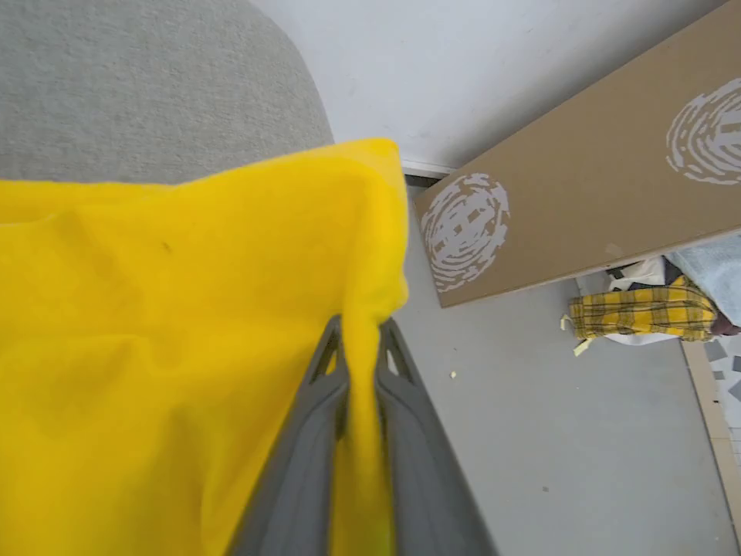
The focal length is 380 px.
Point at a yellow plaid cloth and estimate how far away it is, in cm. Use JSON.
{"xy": [642, 313], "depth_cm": 87.7}
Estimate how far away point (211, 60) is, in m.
0.225
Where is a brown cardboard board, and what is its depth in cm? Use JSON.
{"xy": [603, 177], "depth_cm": 51.4}
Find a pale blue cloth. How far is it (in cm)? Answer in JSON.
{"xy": [725, 275], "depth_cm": 83.0}
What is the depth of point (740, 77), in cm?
39.2
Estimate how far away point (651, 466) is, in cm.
98.9
